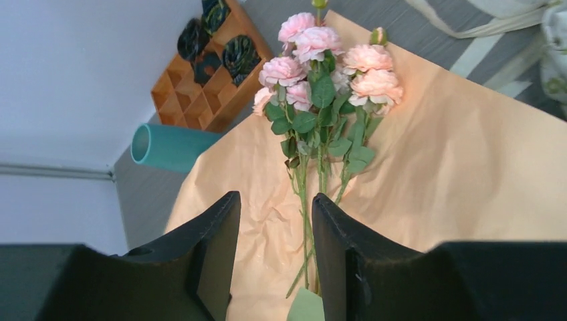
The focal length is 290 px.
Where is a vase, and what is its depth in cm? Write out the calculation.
Position in the image: (167, 148)
Opposite edges: (131, 141), (201, 153)
Size in the image = sqrt((201 - 131)**2 + (153 - 141)**2) = 71 px
Physical size ~ 12.1 cm
Depth = focal length * physical size / size in the image = 290 * 12.1 / 71 = 49.4 cm
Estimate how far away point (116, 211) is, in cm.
102.4
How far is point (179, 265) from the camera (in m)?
0.062
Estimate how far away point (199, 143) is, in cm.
52.9
